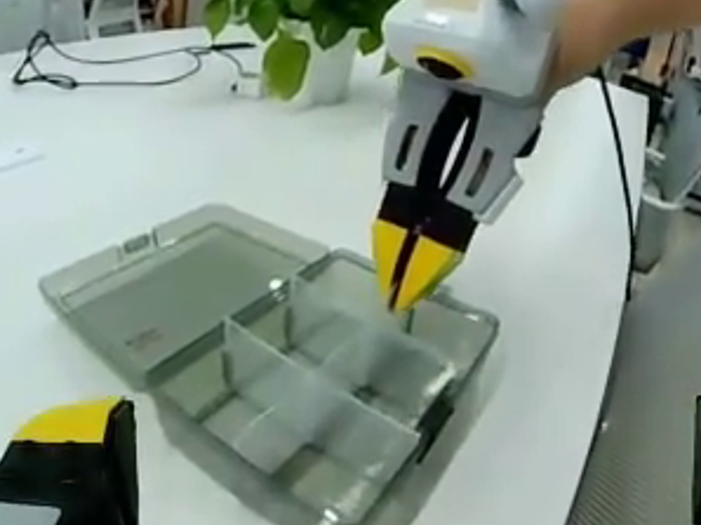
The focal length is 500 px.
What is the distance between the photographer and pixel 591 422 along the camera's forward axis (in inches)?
10.72

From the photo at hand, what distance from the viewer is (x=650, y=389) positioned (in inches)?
10.76

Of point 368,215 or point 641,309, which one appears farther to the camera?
point 368,215

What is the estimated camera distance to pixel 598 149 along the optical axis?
767mm

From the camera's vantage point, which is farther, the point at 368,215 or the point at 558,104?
the point at 558,104

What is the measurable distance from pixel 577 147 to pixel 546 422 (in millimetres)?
625

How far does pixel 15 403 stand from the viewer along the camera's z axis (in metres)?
0.225

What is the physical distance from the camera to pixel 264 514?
20.6 cm

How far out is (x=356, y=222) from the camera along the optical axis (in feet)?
1.477

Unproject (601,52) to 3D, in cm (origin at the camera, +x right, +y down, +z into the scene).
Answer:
(13.9, -11.5, 23.3)

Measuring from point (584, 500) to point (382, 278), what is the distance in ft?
0.562

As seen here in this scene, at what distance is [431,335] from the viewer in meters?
0.304

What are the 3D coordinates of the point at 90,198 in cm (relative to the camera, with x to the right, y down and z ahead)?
(-24.3, -5.0, 41.4)

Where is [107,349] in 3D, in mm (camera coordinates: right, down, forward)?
(-128, 49, 236)

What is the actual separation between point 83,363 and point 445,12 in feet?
0.887

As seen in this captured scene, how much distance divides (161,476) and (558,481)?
204 millimetres

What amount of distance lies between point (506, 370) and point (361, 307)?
0.104 m

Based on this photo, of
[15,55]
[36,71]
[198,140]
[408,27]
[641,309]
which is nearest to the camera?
[408,27]

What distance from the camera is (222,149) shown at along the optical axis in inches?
21.41

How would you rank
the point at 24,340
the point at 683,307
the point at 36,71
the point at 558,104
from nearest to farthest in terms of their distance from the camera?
the point at 24,340 < the point at 683,307 < the point at 36,71 < the point at 558,104

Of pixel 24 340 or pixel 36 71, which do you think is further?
pixel 36 71

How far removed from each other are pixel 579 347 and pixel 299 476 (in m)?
0.221

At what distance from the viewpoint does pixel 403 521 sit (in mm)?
214
